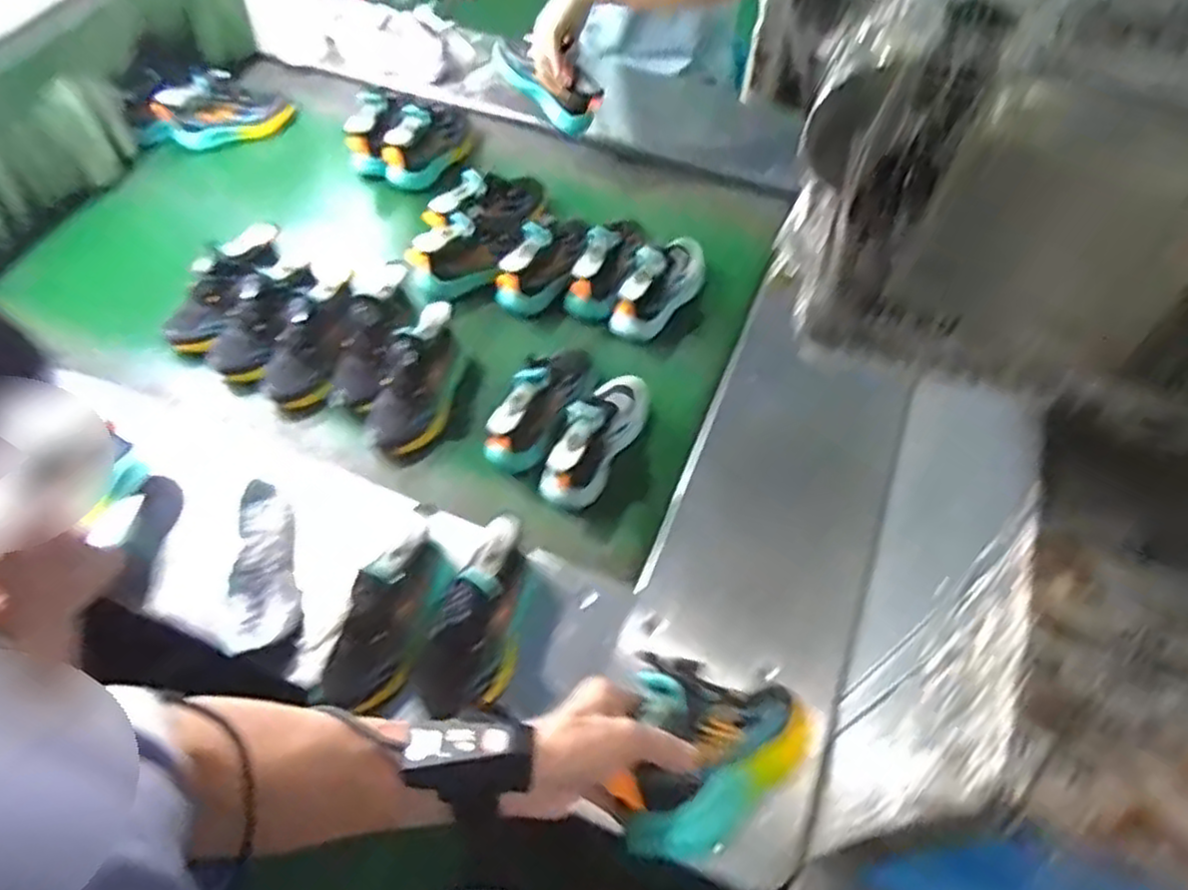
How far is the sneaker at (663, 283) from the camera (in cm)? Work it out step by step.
Opposite edges: (688, 236), (637, 342)
Real span parallel to the image plane ~ 17.5 cm
Span in pixels = sqrt((688 - 637)**2 + (342 - 236)**2) = 118 px
Focal length ~ 750 px
Distance from the camera = focal length * real span / span in pixels = 750 * 17.5 / 118 = 111.2 cm
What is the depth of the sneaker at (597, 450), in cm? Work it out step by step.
Opposite edges: (635, 375), (549, 503)
Real span parallel to the image plane ~ 19.5 cm
Span in pixels = sqrt((635 - 549)**2 + (503 - 375)**2) = 154 px
Distance from the camera = focal length * real span / span in pixels = 750 * 19.5 / 154 = 95.0 cm
